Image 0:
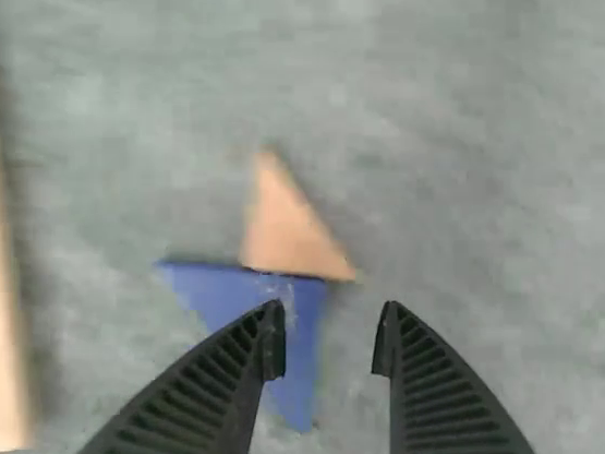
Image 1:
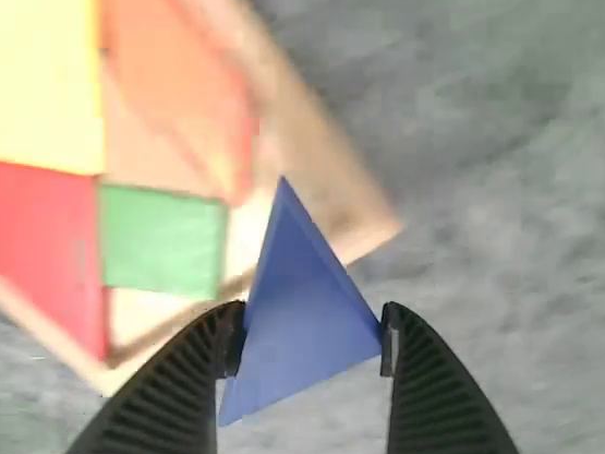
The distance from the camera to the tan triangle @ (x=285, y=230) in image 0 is 15.3cm.
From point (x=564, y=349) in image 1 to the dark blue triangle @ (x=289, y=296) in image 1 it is 11.1cm.
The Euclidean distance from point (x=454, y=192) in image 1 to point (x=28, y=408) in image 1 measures 17.9cm.
